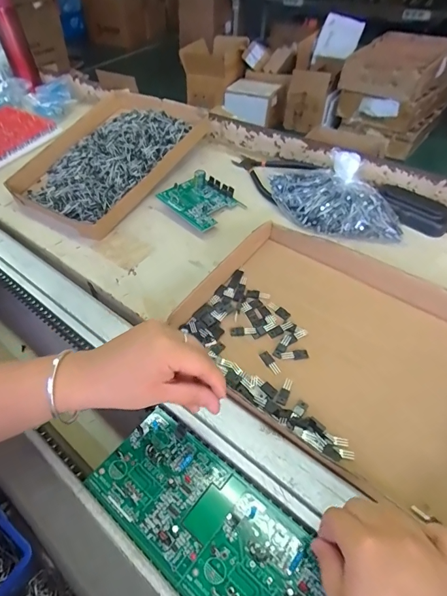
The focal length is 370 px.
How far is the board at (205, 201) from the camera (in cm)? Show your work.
Endpoints: (156, 196), (245, 208)
Real size ≈ 14.1 cm
Size in pixels = √((245 - 156)² + (208 - 196)²) = 90 px
Distance from the camera = focal length · real size / size in pixels = 370 · 14.1 / 90 = 58.0 cm
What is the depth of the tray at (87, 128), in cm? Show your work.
Endpoints: (46, 217), (170, 100)
Real size ≈ 30.7 cm
Size in pixels = √((170 - 46)² + (217 - 100)²) = 170 px
Distance from the camera = focal length · real size / size in pixels = 370 · 30.7 / 170 = 66.8 cm
